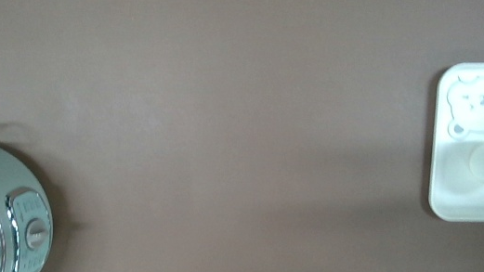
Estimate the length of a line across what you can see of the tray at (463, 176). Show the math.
True span ≈ 22.5 cm
Edge pixels: (469, 63), (469, 221)
Apparent span = 221 - 63 = 158 px
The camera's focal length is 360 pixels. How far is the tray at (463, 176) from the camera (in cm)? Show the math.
Depth = focal length × true span / apparent span = 360 × 22.5 / 158 = 51.3 cm
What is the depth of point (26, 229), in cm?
46.1
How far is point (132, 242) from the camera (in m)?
0.561
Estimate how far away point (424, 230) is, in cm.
53.5
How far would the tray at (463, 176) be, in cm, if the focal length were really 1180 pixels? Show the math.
Depth = focal length × true span / apparent span = 1180 × 22.5 / 158 = 168.0 cm
